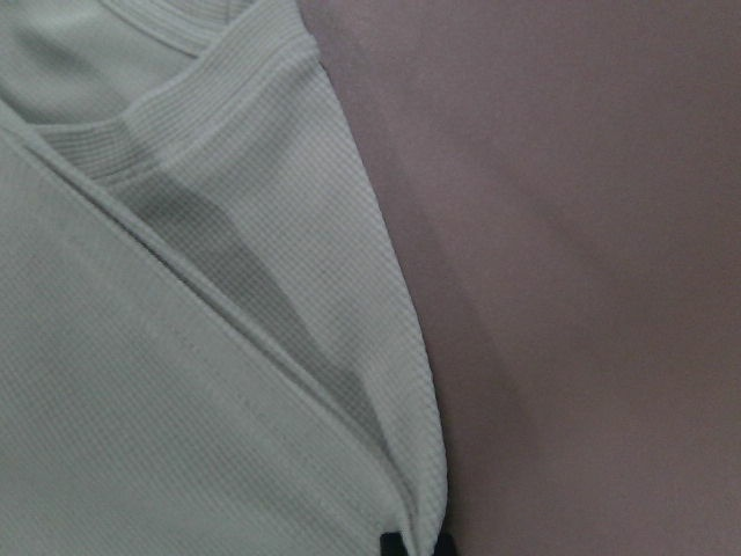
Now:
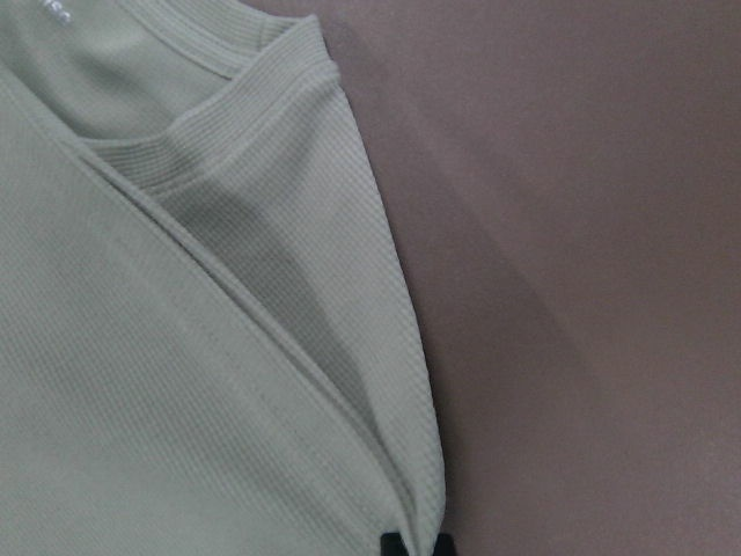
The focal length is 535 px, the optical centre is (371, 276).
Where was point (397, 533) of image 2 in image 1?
moved
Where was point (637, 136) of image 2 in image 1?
[704, 144]
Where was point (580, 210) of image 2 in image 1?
[642, 227]
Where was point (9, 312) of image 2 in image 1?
out of view
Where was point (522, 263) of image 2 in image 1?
[578, 287]
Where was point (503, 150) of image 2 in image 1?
[554, 158]
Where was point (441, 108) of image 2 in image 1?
[484, 111]
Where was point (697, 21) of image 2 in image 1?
out of view
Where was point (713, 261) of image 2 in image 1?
out of view
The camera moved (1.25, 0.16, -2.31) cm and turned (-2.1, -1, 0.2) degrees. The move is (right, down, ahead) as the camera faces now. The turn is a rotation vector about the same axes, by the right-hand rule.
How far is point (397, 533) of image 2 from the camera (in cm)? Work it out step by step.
In image 1: it moved, so can't triangulate
Estimated depth ≈ 15.6 cm
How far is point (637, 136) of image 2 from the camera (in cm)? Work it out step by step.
In image 1: (704, 144)
Lens distortion: small
Without the rotation = (704, 144) rotated by (2.1, 1, -0.2) degrees = (720, 120)
Disparity in x = 720 − 637 = 83 px
Pixels from centre = 720 − 371 = 349 px
Depth = (focal length × move right − pixels from centre × move ahead) ÷ disparity = (535 × 1.25 − 349 × (-2.31)) ÷ 83 = (668.75 − (-806.19)) ÷ 83 = 1474.94 ÷ 83 = 17.8 cm
